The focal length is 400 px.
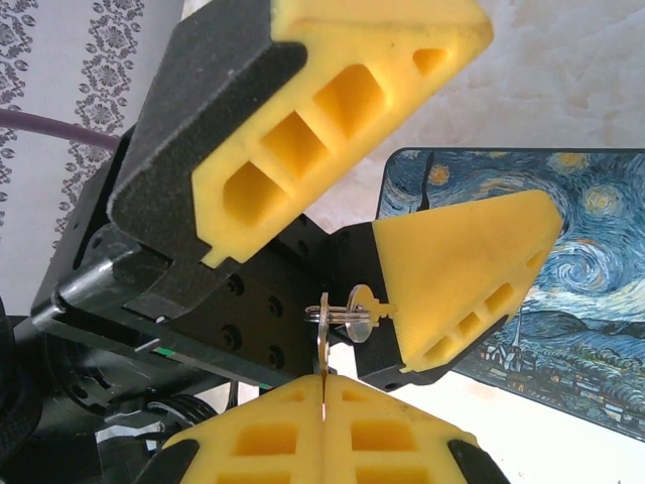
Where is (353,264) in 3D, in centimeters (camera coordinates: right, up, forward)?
(1.1, -0.7, 14.9)

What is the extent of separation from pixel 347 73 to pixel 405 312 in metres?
0.08

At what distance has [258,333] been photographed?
0.10 meters

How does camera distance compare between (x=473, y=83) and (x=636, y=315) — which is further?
(x=473, y=83)

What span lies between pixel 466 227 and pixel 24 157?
0.64m

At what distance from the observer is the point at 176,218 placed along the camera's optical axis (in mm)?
64

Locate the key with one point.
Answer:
(323,347)

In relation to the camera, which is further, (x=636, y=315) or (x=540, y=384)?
(x=540, y=384)

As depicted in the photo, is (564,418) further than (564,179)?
Yes

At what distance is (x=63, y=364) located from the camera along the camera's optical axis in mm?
130

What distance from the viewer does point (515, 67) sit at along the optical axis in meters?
0.29

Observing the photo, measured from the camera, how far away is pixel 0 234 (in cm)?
54.2

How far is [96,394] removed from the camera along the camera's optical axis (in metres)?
0.13

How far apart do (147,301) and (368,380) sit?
0.263ft

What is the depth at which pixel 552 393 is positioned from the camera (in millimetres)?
194

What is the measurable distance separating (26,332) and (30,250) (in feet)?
1.76

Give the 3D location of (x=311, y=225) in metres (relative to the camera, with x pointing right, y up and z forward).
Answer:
(-0.004, 0.008, 0.152)

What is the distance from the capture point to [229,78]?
5.6cm
